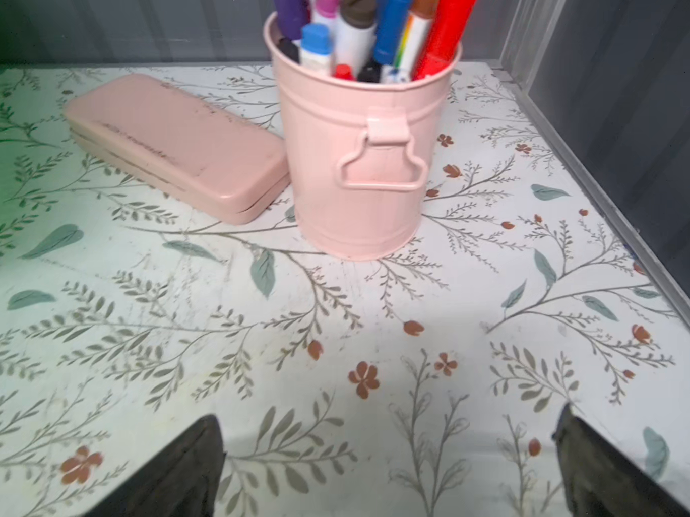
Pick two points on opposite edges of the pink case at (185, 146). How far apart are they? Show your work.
True size: about 16.3 cm
Edge pixels: (80, 95), (281, 193)
Apparent size = sqrt((281 - 80)^2 + (193 - 95)^2) = 224 px
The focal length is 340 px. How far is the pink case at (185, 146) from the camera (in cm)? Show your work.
Distance from the camera = focal length * true size / apparent size = 340 * 16.3 / 224 = 24.7 cm
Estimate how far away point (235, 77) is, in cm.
34.5
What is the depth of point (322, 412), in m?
0.17
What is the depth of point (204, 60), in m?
0.39
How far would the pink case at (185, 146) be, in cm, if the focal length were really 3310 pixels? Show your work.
Distance from the camera = focal length * true size / apparent size = 3310 * 16.3 / 224 = 240.9 cm
